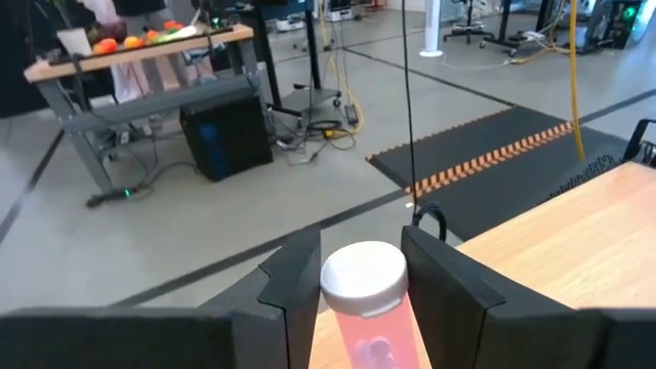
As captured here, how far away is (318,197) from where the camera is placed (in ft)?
6.257

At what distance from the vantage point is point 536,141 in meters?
2.100

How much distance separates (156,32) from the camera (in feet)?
6.870

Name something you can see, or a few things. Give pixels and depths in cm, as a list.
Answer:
- white cap (361, 279): 9.4 cm

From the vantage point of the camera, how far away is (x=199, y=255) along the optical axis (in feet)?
5.314

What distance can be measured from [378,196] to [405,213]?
0.200 m

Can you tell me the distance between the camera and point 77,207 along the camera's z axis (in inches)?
82.67

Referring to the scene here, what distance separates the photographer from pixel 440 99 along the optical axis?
2.804 meters

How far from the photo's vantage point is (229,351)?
38 millimetres

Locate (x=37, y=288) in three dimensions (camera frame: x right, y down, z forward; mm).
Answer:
(-1389, 478, 1556)

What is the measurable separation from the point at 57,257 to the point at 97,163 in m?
0.639

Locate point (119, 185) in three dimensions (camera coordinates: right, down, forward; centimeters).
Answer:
(-142.8, -1.9, 222.8)

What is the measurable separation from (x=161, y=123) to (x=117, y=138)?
306mm

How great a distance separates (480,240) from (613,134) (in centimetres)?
258.4

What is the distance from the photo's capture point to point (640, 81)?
271.6 cm

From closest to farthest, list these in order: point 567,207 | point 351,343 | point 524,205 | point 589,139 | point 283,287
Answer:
point 283,287 < point 351,343 < point 567,207 < point 524,205 < point 589,139

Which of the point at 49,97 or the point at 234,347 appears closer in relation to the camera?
the point at 234,347
